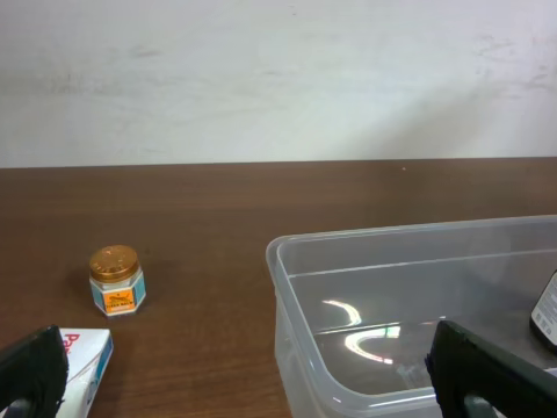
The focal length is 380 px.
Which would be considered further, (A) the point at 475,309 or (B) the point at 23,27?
(B) the point at 23,27

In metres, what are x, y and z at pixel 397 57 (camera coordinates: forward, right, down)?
(0.608, 0.187, -0.240)

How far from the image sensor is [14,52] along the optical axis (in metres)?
0.482

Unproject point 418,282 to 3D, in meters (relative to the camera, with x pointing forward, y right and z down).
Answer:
(0.316, 0.114, 0.060)

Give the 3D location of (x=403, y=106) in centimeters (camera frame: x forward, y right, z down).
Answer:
(64.8, 20.8, -17.3)

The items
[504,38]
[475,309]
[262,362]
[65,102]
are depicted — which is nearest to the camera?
[262,362]

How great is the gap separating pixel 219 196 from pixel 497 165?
514 mm

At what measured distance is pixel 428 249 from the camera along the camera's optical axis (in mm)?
301

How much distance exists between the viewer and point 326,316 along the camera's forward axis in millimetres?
307

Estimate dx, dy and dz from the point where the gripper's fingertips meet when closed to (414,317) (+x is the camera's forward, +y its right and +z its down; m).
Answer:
(0.241, 0.126, 0.061)

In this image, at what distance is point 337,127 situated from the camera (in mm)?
640

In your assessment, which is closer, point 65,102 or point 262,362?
point 262,362

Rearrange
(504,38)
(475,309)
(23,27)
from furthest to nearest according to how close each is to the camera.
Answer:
(504,38)
(23,27)
(475,309)

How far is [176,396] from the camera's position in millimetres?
258

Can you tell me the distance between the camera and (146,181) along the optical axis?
0.542m

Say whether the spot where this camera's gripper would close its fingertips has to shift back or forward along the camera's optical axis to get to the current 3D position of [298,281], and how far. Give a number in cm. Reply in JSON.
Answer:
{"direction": "forward", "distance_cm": 18.7}

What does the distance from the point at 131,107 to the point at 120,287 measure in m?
0.344

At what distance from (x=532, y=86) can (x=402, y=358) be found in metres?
0.612

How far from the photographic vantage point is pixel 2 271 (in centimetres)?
35.2

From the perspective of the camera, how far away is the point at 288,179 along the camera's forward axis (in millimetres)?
586

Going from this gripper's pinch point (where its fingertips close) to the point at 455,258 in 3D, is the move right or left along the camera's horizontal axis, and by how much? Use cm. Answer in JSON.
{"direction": "right", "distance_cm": 15.0}

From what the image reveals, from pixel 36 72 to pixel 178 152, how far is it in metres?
0.225

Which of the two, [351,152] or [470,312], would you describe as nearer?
[470,312]

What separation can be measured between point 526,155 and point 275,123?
50.1cm

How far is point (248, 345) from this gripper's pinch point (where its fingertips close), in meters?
0.223

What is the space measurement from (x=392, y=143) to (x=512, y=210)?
21.6cm

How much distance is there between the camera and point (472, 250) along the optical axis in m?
0.315
